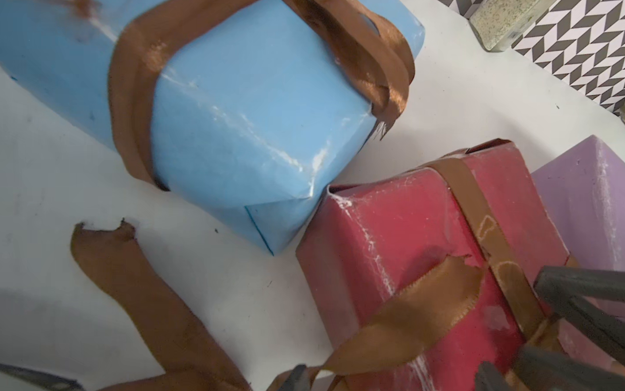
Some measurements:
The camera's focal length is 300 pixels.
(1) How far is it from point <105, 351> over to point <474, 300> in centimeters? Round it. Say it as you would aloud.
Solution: fifteen centimetres
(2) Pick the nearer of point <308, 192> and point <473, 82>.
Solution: point <308, 192>
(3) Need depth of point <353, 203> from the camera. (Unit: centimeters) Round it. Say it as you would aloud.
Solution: twelve centimetres
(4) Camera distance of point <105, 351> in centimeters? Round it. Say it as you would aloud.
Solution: fourteen centimetres
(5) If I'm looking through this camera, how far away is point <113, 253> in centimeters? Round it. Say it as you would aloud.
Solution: fifteen centimetres
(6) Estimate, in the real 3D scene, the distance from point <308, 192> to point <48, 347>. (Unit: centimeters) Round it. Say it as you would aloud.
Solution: twelve centimetres
